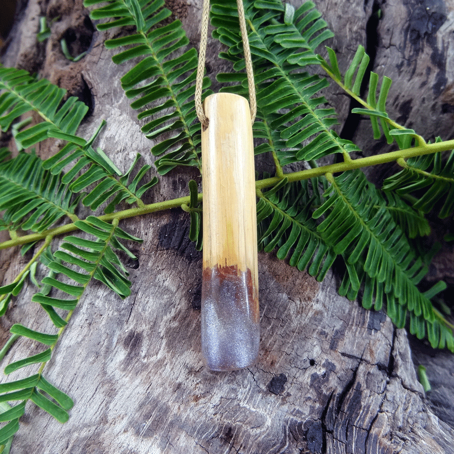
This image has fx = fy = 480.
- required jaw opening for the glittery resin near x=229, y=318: 0.011 m
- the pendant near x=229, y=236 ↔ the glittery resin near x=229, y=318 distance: 0.016 m
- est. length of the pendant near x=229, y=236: 0.055 m
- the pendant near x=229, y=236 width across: 0.010 m
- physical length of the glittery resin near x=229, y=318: 0.020 m
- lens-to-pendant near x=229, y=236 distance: 0.096 m
